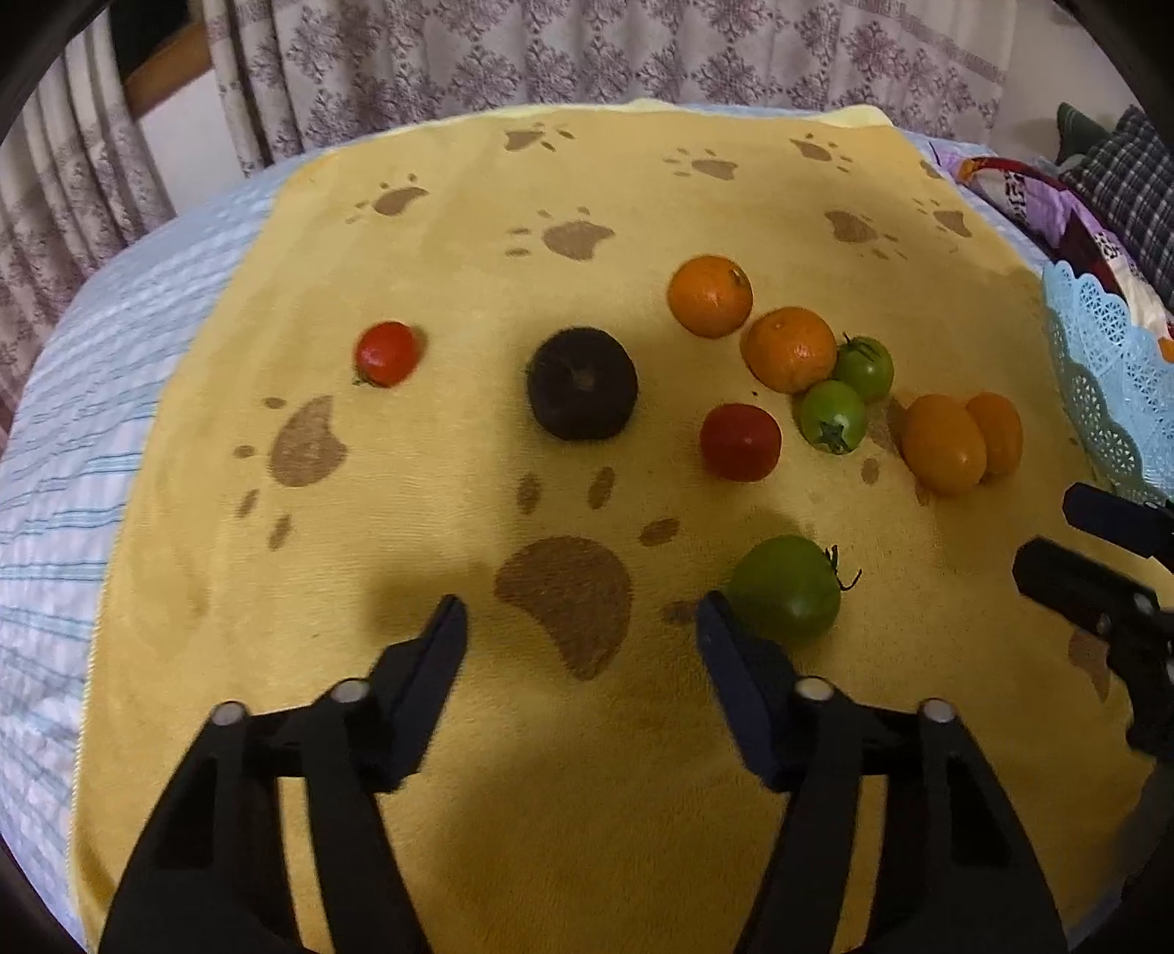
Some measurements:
Keeping the dark round fruit at (580, 379) visible while masking the red tomato at (385, 352), from which side of the image should a card slide in: right or left?
[A] right
[B] left
[B]
If the red tomato at (385, 352) tows the dark round fruit at (580, 379) behind it, which way is the pair heading in the image, right or left?
[A] right
[B] left
[B]
